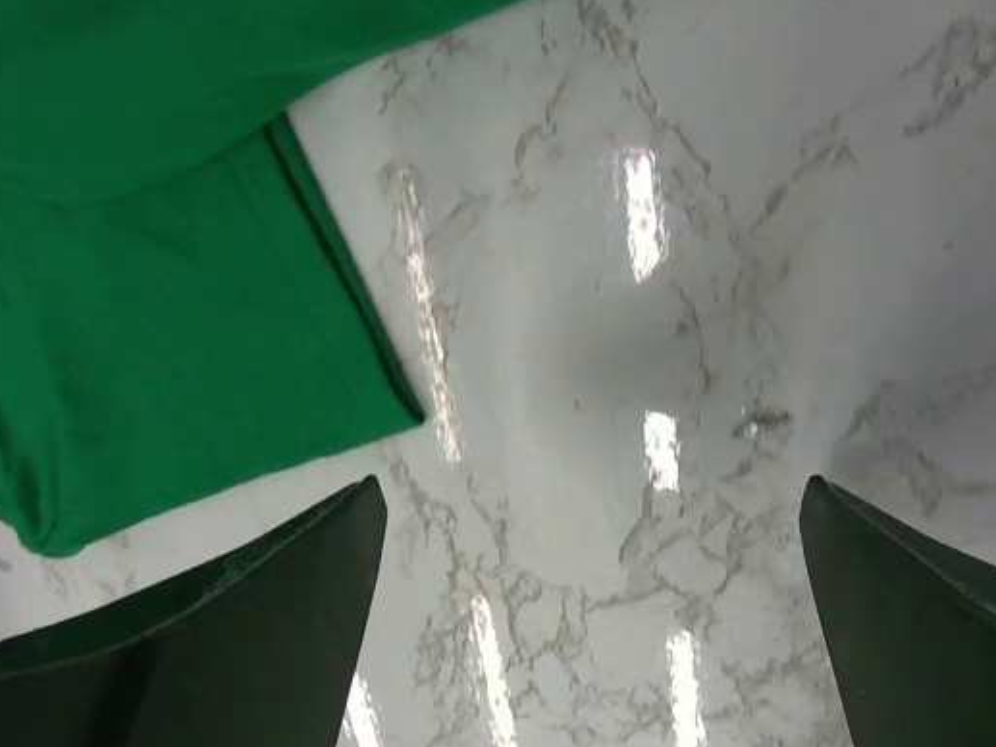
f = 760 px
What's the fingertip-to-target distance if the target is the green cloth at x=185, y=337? 140 millimetres
